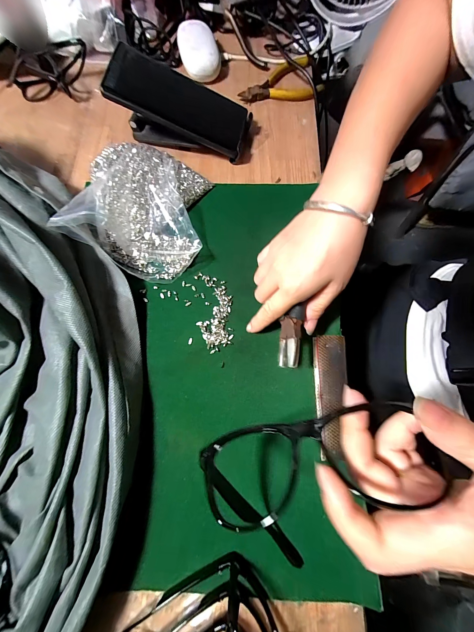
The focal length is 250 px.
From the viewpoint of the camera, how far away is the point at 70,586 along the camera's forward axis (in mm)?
197

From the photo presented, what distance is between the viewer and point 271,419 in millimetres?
254

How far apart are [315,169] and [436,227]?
120.8 centimetres

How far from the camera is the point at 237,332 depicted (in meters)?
0.276

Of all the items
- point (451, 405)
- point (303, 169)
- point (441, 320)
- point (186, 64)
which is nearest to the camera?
point (451, 405)

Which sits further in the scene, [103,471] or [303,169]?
[303,169]

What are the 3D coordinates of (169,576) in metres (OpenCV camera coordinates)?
(-0.058, 0.225, 0.218)

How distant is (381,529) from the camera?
0.116 metres

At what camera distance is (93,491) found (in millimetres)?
215

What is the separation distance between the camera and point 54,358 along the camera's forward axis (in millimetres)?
237

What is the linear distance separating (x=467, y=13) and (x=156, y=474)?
0.432 m

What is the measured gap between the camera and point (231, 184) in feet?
1.081

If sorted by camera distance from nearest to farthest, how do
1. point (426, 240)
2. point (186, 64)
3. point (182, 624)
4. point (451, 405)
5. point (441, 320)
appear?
point (182, 624) < point (451, 405) < point (441, 320) < point (186, 64) < point (426, 240)

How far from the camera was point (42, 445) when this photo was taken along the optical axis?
22.5cm

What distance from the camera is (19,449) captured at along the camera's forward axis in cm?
24.5

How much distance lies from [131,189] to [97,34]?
29.0cm

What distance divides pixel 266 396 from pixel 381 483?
0.133 meters

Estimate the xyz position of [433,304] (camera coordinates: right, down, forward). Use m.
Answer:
(0.229, -0.014, 0.296)

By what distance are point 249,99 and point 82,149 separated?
0.810ft

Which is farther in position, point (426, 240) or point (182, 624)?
point (426, 240)

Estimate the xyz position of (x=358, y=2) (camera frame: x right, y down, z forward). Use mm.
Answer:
(192, -495, 400)

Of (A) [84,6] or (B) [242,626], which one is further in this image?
(A) [84,6]

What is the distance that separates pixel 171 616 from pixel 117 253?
1.131 feet
